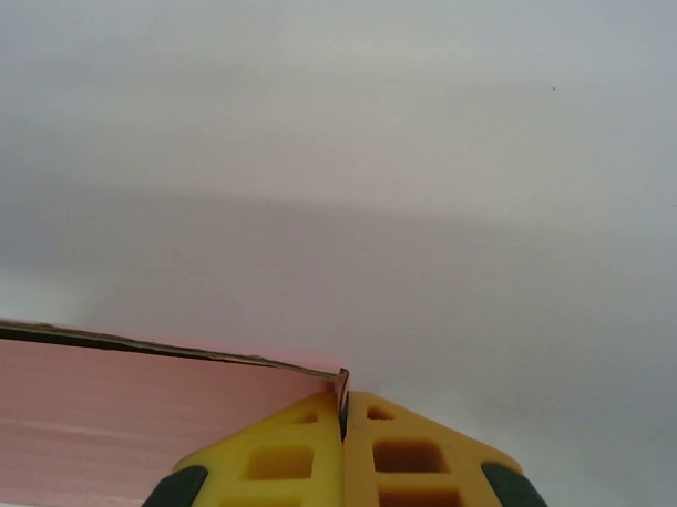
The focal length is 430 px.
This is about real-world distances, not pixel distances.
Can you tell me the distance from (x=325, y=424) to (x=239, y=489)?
0.068 feet

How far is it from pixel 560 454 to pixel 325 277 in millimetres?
134

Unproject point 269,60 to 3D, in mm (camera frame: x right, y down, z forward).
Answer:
(-43, -120, 267)

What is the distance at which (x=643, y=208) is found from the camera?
0.743 feet

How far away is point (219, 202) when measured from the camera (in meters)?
0.236

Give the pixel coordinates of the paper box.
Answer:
(129,422)

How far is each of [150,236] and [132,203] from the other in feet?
0.078

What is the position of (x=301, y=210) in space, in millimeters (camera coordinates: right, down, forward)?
(-20, -23, 233)

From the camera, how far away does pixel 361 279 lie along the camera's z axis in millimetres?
219

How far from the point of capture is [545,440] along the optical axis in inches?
7.53

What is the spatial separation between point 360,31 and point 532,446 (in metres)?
0.251

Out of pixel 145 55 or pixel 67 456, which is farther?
pixel 145 55

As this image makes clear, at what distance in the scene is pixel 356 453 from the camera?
68 mm

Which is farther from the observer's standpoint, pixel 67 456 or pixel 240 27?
pixel 240 27

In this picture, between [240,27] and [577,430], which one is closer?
[577,430]

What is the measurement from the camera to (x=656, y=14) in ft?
0.882

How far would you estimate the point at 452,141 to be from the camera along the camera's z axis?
0.800 feet

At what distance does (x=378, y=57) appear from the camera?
26.5 centimetres
